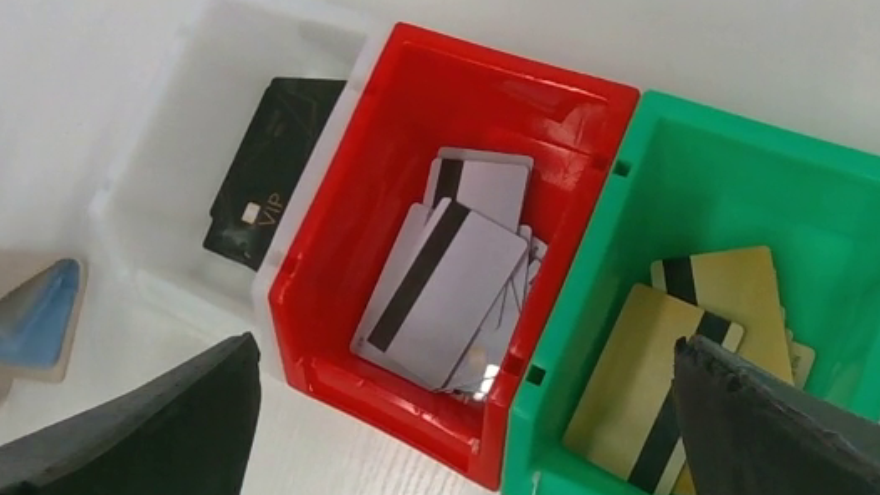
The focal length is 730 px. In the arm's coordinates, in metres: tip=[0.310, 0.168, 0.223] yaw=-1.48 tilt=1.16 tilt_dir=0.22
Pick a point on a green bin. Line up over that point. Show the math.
Green bin: pixel (723, 183)
Where the gripper would land: (595, 409)
Offset right in the image: about 0.064 m
Offset up in the image: about 0.097 m
Image right, in the arm's axes = (cos(yaw), sin(yaw)) = (cos(-1.48), sin(-1.48)) = (0.091, -0.996)
Image up, in the arm's axes = (-sin(yaw), cos(yaw)) = (0.996, 0.091)
Move = offset right * image right + offset up * image up = 0.064 * (0.091, -0.996) + 0.097 * (0.996, 0.091) = (0.102, -0.055) m
Target = tip + move = (0.310, 0.168) + (0.102, -0.055) = (0.412, 0.113) m
Length of the move = sqrt(0.102^2 + (-0.055)^2) = 0.116 m
Lined up before the move (within 0.02 m)? 0.116 >= 0.02, so no
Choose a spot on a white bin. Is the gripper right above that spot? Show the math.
White bin: pixel (260, 35)
Where the gripper would land: (595, 409)
Offset right in the image: about -0.172 m
Offset up in the image: about 0.205 m
Image right, in the arm's axes = (cos(yaw), sin(yaw)) = (cos(-1.48), sin(-1.48)) = (0.091, -0.996)
Image up, in the arm's axes = (-sin(yaw), cos(yaw)) = (0.996, 0.091)
Move = offset right * image right + offset up * image up = -0.172 * (0.091, -0.996) + 0.205 * (0.996, 0.091) = (0.189, 0.190) m
Target = tip + move = (0.310, 0.168) + (0.189, 0.190) = (0.499, 0.358) m
Length of the move = sqrt(0.189^2 + 0.190^2) = 0.268 m
Lined up (within 0.02 m)? 0.268 >= 0.02, so no
